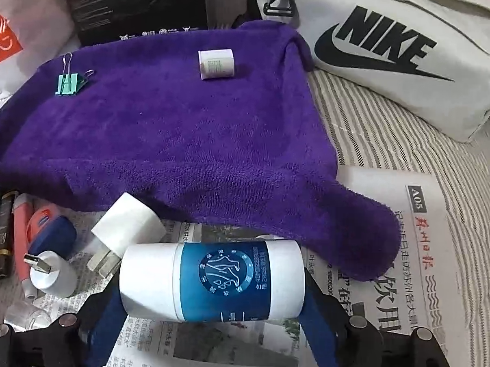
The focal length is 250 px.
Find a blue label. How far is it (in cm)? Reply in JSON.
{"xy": [224, 283], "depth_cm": 9.0}
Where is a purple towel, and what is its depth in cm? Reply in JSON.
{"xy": [243, 151], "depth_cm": 16.4}
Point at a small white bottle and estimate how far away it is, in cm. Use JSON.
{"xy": [256, 279], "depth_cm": 9.0}
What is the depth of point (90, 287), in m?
0.126
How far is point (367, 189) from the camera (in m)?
0.141
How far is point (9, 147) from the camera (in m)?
0.208
